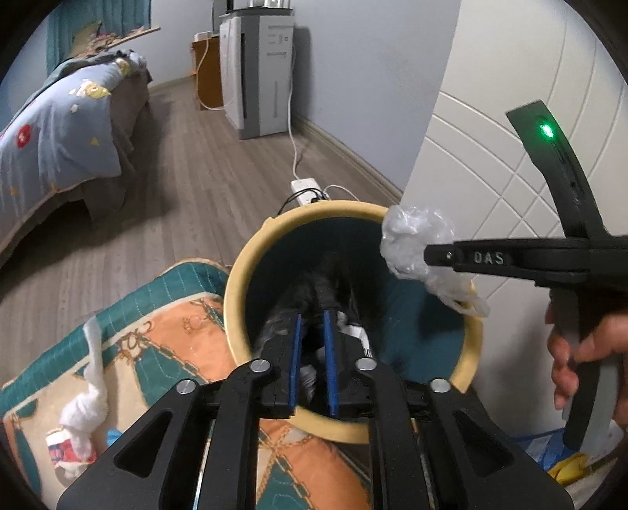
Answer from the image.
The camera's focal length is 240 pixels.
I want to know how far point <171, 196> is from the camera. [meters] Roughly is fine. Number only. 0.68
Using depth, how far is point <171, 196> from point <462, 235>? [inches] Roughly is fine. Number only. 32
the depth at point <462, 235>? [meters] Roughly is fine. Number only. 0.35
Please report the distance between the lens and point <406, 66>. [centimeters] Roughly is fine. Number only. 43
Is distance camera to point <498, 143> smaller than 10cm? no
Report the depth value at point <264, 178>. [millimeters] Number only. 764
